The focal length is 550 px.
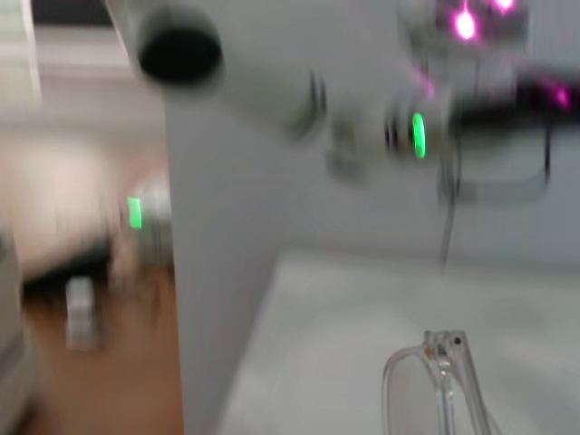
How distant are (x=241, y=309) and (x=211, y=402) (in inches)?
6.98

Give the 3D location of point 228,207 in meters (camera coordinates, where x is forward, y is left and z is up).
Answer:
(0.671, 0.083, 0.014)

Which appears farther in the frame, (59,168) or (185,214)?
(59,168)

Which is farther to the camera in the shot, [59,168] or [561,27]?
[59,168]

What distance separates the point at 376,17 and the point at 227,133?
204 mm

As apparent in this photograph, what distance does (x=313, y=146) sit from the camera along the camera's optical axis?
0.64 meters

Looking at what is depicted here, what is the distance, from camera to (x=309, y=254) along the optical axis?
2.303 feet

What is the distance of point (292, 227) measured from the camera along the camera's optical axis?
0.69 meters

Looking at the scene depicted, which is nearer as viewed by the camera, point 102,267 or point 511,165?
point 511,165

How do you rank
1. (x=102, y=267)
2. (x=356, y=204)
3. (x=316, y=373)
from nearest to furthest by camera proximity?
(x=316, y=373) → (x=356, y=204) → (x=102, y=267)

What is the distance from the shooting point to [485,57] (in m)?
0.58

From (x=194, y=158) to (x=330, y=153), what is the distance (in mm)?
159

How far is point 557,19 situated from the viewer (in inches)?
22.20

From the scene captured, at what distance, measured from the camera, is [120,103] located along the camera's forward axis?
3.21 meters

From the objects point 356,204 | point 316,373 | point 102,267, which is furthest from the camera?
point 102,267

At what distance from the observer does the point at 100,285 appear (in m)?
2.04

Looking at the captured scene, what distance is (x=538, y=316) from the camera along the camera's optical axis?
2.030 feet

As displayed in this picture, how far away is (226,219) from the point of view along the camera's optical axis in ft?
2.23

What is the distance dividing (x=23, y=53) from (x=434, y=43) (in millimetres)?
3036

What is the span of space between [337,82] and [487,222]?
26.5cm

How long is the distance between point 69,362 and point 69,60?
2.12 m

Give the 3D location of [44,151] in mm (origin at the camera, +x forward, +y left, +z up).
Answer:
(2817, 1278, 341)

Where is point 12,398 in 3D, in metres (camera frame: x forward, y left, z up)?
(1.431, 0.734, -0.464)
